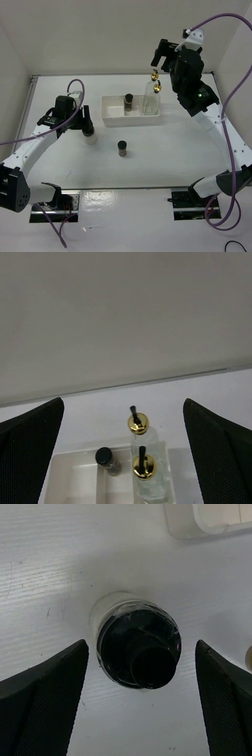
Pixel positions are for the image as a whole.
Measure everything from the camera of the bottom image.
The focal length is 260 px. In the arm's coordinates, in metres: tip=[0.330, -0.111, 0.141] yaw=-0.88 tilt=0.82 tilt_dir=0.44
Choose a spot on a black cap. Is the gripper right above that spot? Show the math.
Black cap: pixel (137, 644)
Spot straight below the gripper: (137, 641)
Offset right in the picture ≈ -0.001 m
Offset up in the picture ≈ -0.002 m
Picture right, in the arm's axes = (cos(yaw), sin(yaw)) = (cos(-0.88), sin(-0.88)) = (0.637, -0.771)
Picture up, in the arm's axes = (-sin(yaw), cos(yaw)) = (0.771, 0.637)
Move = offset right × picture right + offset up × picture up = -0.001 × (0.637, -0.771) + (-0.002) × (0.771, 0.637) = (-0.002, -0.001) m
New position = tip + move = (0.330, -0.111) + (-0.002, -0.001) = (0.328, -0.112) m
Length of the move = √((-0.002)² + (-0.001)²) = 0.002 m
Lined up (within 0.02 m)? 0.002 < 0.02, so yes
